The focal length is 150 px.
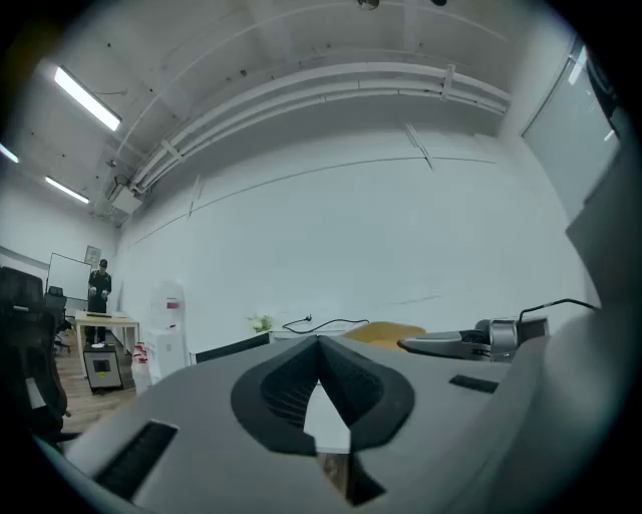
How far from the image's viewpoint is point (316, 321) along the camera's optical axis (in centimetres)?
99.6

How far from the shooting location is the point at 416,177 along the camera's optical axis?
112.5 centimetres

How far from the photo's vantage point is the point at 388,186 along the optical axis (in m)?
1.154

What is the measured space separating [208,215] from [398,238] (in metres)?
2.021

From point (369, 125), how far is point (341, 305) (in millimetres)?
1975

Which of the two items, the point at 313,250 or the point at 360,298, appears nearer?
the point at 360,298

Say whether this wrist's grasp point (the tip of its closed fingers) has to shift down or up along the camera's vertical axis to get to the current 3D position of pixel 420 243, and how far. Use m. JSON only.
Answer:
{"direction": "up", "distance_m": 0.156}

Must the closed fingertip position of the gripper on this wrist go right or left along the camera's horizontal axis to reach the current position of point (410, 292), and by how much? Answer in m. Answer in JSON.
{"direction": "right", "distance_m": 0.589}

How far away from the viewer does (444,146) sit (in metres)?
1.153

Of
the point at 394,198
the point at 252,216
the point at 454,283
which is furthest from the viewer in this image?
the point at 252,216

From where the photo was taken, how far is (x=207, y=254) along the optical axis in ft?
4.516

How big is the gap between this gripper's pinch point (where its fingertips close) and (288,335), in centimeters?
68.7

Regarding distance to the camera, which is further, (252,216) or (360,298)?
(252,216)

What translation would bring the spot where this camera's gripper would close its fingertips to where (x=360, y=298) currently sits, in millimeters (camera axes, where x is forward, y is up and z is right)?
(870, -223, 252)

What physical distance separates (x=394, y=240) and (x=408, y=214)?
25.8 cm

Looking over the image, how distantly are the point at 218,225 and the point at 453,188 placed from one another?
7.727ft

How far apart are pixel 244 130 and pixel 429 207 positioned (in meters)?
2.270

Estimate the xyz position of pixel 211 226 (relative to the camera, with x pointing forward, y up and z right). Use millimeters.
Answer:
(1471, 352, -1246)

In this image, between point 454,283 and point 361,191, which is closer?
point 454,283

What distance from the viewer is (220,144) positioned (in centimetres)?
171.3

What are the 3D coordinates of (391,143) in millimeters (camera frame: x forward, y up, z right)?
(1279, 1197, 730)

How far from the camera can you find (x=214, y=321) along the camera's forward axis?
115.9cm

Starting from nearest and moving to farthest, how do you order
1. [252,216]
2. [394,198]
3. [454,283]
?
[454,283]
[394,198]
[252,216]

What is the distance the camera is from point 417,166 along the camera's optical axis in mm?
1152

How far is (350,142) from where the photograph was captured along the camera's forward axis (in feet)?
4.526

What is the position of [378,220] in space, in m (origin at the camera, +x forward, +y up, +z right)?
(1.095, 0.283, 0.433)

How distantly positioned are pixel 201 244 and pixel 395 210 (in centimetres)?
197.7
